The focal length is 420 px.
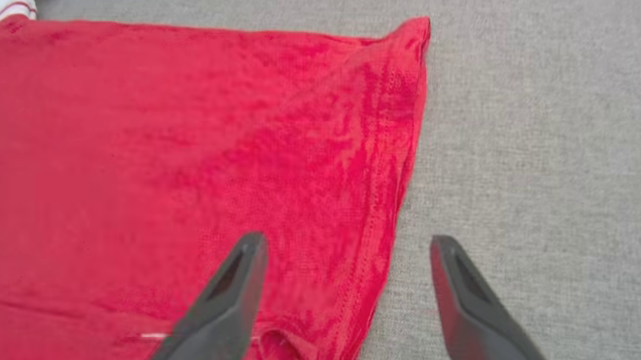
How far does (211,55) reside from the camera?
0.854ft

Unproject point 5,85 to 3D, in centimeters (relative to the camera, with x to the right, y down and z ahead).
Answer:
(-20.9, -6.3, 28.1)

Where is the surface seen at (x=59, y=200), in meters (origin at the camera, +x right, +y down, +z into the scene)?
(-0.141, 0.011, 0.226)

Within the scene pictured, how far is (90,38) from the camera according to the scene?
28.7 cm

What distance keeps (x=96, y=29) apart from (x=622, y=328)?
341 millimetres

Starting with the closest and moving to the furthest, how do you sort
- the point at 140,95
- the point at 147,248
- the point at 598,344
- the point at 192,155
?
the point at 598,344 < the point at 147,248 < the point at 192,155 < the point at 140,95

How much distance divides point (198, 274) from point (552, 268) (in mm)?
157

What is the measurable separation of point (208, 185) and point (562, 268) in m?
0.169

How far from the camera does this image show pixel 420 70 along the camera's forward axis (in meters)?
0.220

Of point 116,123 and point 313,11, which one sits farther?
point 313,11

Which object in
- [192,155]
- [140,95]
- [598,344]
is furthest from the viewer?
[140,95]

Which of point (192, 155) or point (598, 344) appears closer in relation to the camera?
point (598, 344)

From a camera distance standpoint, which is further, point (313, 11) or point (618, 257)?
point (313, 11)

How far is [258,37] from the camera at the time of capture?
26.0 cm

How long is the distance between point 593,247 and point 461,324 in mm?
129

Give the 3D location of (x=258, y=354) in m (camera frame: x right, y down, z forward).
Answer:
(-0.025, 0.071, 0.165)

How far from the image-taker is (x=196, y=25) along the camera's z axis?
0.284m

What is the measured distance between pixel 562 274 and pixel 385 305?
0.249 feet

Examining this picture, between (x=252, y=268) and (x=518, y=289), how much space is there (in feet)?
0.418

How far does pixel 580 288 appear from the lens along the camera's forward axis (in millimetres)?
167

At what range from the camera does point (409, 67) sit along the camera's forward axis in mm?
218

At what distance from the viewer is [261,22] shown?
0.277 metres

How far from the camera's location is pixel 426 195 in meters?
0.196
